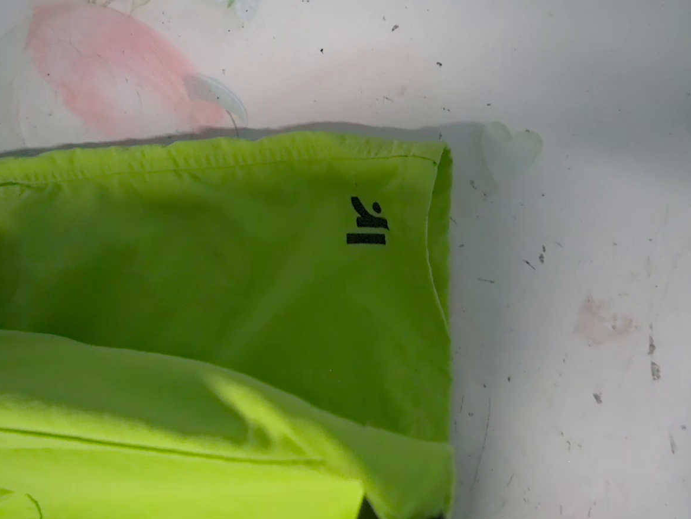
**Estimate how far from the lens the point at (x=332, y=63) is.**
243 mm

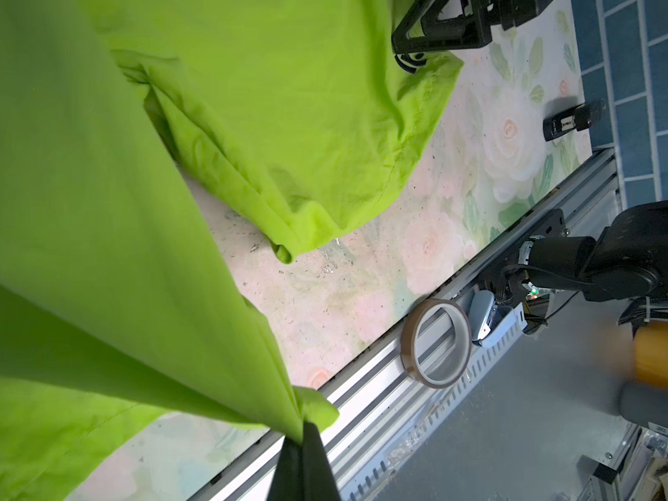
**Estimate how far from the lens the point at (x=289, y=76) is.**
235 mm

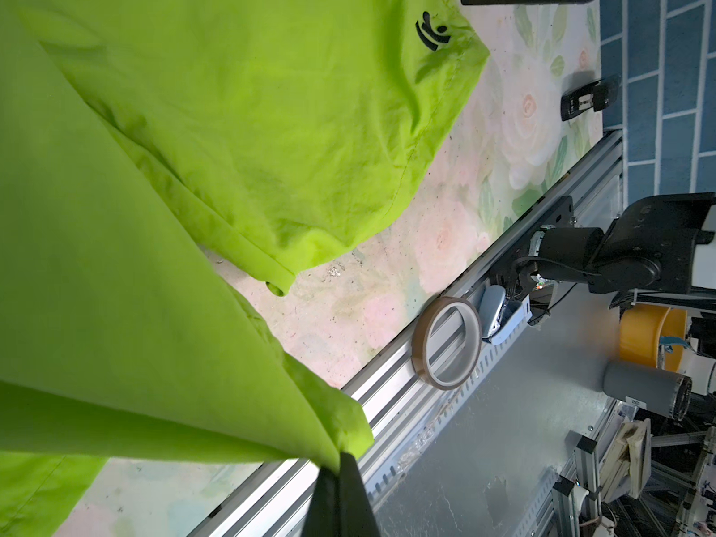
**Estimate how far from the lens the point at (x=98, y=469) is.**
157 mm

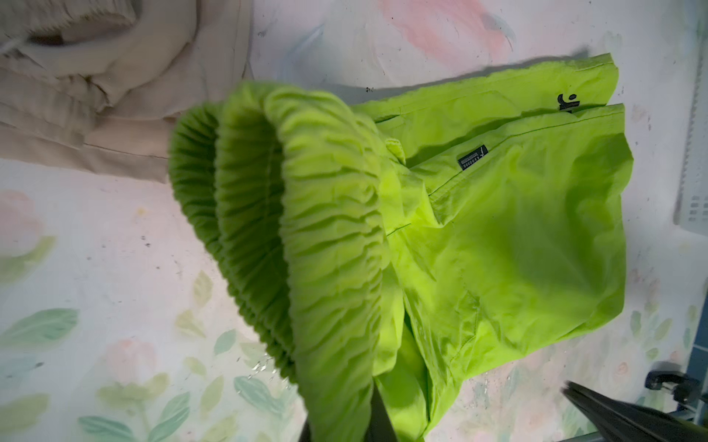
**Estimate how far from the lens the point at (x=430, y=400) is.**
244 mm

